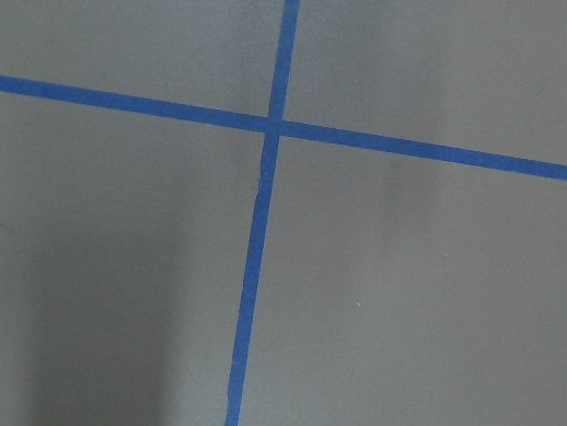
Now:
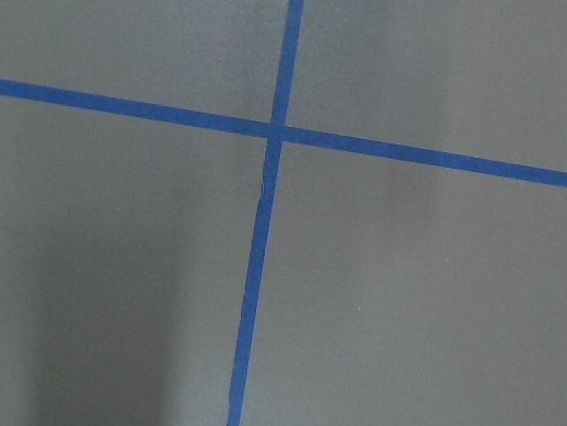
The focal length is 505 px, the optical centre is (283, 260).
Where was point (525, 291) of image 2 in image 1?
[525, 286]
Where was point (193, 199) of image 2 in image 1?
[190, 195]
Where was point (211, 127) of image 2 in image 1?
[208, 122]
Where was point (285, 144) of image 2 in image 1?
[282, 138]
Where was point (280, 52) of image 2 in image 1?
[277, 45]
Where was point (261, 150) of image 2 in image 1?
[258, 145]
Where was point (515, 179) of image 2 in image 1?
[514, 172]
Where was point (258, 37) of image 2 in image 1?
[255, 30]
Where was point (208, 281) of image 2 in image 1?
[206, 277]
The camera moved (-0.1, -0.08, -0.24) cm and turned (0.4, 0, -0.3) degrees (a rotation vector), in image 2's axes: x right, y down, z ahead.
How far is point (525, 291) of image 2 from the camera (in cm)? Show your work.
In image 1: (525, 286)
Lens distortion: small
With the camera's turn undone = (525, 286) rotated by (-0.4, 0, 0.3) degrees = (525, 291)
Parallax in x = 525 − 525 = 0 px, too small to triangulate
Estimated depth ≈ 35.2 cm
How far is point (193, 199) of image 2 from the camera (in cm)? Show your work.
In image 1: (190, 195)
Lens distortion: small
With the camera's turn undone = (190, 195) rotated by (-0.4, 0, 0.3) degrees = (190, 198)
Parallax in x = 190 − 193 = -3 px, too small to triangulate
Estimated depth ≈ 33.4 cm
